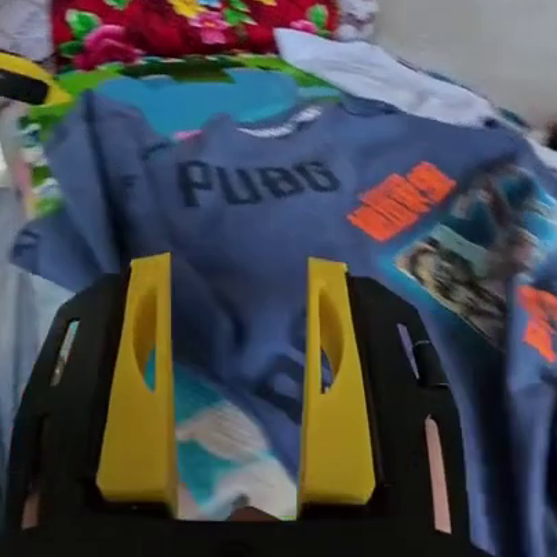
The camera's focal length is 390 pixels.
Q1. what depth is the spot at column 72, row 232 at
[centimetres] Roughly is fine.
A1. 27

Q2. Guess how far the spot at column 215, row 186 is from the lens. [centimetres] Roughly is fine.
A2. 35

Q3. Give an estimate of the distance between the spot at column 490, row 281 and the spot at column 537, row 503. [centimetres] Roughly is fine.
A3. 19

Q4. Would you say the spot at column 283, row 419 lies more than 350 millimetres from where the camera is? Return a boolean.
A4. false

